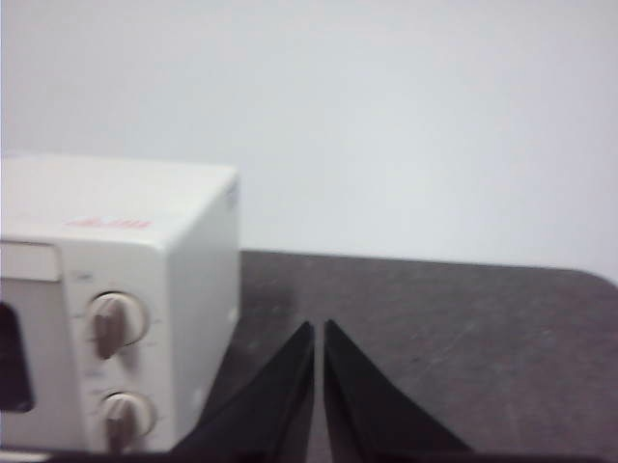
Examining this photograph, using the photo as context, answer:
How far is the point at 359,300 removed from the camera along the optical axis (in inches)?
24.24

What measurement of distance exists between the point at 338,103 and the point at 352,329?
0.34 metres

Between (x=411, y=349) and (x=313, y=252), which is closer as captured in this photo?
(x=411, y=349)

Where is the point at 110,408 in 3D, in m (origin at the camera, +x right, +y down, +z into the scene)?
(-0.134, 0.116, 0.284)

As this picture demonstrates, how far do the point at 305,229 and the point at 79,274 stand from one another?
502 millimetres

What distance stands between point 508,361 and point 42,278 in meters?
0.47

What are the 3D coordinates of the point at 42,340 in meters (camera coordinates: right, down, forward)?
(-0.174, 0.070, 0.277)

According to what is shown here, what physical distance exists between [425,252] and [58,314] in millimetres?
597

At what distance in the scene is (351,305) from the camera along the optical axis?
59.9 cm

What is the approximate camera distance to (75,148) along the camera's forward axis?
704mm

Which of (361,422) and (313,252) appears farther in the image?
(313,252)

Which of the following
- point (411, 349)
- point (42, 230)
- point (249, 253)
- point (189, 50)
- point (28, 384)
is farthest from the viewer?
point (249, 253)

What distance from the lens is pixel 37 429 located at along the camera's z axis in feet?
1.00

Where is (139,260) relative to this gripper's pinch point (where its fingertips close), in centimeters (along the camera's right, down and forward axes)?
(-10.3, -1.2, 12.9)

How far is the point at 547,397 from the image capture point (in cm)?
44.9

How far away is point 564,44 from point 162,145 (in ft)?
2.05

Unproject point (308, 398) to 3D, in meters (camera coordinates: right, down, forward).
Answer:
(-0.002, 0.039, 0.101)

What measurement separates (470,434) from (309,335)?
1.167ft

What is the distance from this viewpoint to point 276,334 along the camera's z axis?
0.53 metres

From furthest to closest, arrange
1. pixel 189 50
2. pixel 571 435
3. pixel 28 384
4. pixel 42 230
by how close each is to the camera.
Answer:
pixel 189 50
pixel 571 435
pixel 28 384
pixel 42 230

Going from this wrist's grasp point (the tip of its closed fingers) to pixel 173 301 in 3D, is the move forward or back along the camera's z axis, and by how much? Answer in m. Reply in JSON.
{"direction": "forward", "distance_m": 0.146}

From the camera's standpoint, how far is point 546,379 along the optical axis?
0.48 meters

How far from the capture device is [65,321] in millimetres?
271

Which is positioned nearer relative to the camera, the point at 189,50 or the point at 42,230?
the point at 42,230

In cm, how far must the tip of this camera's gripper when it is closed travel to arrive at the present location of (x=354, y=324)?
44.3

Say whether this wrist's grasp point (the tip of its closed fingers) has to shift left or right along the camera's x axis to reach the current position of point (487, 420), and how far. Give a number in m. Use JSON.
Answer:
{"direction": "right", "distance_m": 0.160}

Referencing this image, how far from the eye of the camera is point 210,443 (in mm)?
67
